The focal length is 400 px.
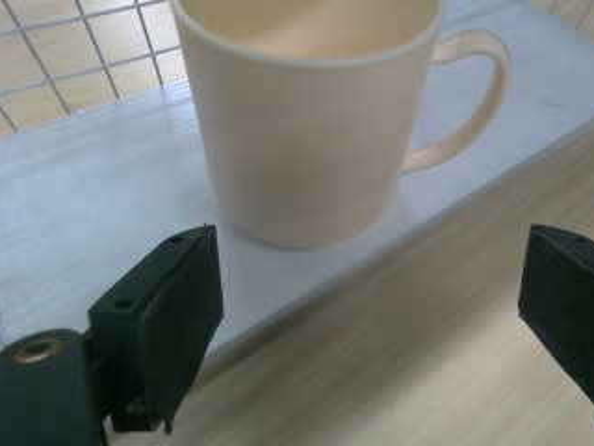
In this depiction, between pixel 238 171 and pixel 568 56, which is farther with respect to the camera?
pixel 568 56

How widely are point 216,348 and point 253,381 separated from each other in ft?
0.071

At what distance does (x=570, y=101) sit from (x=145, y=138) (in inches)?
9.91

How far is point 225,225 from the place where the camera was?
18.1cm

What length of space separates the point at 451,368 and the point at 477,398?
14 mm

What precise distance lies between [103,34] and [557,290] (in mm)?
320

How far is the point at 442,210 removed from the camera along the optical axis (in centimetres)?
18.8

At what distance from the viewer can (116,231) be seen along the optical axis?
17.9 cm

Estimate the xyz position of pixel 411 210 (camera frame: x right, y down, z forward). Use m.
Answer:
(0.054, -0.006, 0.186)

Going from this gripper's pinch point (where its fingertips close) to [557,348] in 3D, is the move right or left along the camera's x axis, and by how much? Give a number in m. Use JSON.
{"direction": "right", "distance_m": 0.037}

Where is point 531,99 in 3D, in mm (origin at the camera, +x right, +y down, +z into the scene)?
(146, -77, 238)

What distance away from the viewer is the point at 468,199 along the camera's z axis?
0.199 metres

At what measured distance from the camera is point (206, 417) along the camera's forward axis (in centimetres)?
15.1

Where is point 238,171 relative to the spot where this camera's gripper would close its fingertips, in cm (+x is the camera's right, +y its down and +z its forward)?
(-3.9, -2.5, 3.2)

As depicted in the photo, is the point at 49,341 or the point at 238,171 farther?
the point at 238,171

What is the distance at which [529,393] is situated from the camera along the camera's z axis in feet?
0.506

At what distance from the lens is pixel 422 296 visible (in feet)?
0.587

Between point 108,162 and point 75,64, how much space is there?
0.378ft

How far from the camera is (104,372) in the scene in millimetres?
67

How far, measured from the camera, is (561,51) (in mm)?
271

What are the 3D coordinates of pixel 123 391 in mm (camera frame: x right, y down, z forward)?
(-28, 28, 69)

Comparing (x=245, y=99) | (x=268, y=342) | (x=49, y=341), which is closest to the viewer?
(x=49, y=341)

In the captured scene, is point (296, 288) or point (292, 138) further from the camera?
point (296, 288)

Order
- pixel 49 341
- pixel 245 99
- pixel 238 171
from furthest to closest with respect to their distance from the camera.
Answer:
pixel 238 171 > pixel 245 99 > pixel 49 341

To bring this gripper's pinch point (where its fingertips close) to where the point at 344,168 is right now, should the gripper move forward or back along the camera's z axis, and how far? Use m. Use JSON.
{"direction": "forward", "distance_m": 0.021}

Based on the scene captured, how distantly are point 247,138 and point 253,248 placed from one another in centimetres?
6.1

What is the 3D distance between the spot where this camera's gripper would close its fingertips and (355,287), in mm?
73
